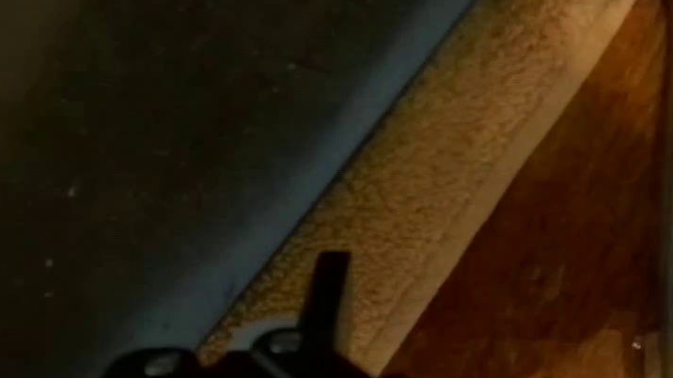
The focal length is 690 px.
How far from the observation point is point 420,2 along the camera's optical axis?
0.162m

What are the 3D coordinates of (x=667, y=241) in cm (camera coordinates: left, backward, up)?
(-7.9, -15.7, -1.2)

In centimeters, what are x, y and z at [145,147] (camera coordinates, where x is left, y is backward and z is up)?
(4.5, -17.0, 1.0)

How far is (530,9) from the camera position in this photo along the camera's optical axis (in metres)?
0.168

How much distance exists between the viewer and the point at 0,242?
167 millimetres

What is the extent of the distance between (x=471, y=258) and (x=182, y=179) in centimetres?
7.3

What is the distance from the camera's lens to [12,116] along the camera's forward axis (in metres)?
0.169

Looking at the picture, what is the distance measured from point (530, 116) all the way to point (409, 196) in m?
0.036

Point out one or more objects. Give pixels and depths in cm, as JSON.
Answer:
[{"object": "table", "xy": [569, 238], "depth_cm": 16.8}]

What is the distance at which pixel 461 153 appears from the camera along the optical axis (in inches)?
6.70

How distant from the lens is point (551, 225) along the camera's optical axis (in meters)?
0.169

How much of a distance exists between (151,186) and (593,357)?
0.116 m

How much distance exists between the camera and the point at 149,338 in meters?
0.161

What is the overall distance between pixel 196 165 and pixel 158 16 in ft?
0.121

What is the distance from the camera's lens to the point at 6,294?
0.164m
